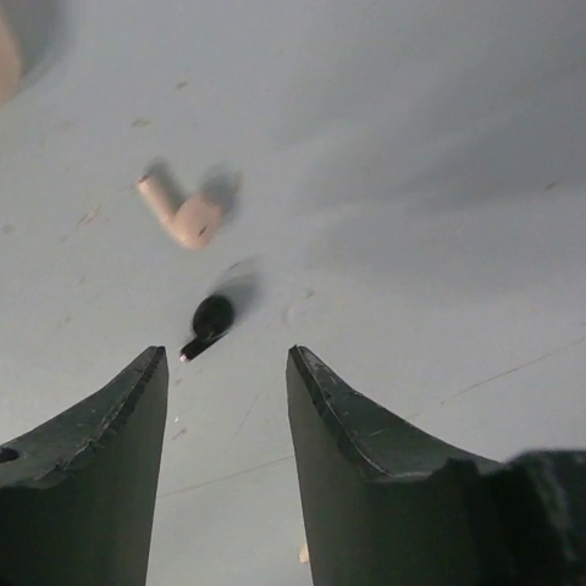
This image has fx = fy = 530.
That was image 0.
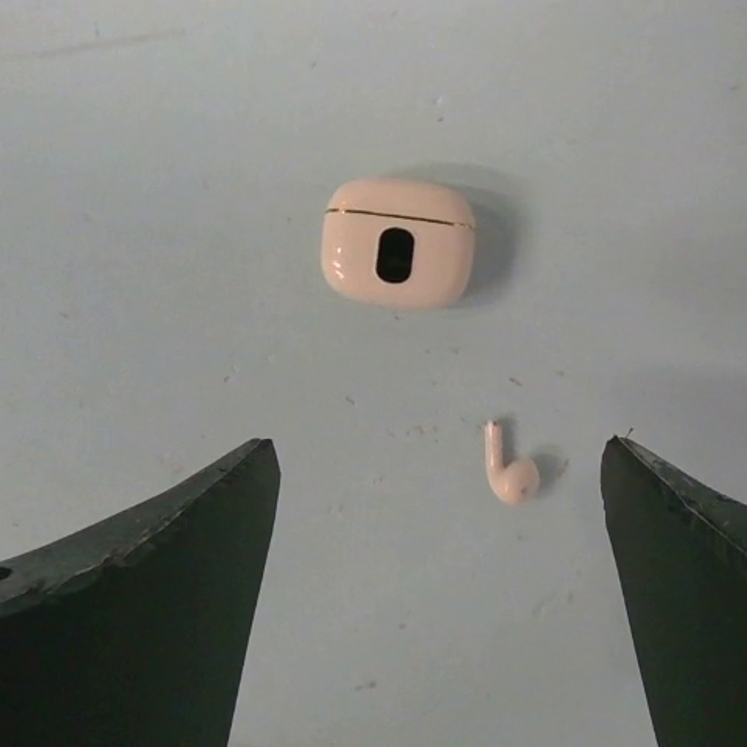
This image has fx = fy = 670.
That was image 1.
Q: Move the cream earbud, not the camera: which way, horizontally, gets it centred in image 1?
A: Left
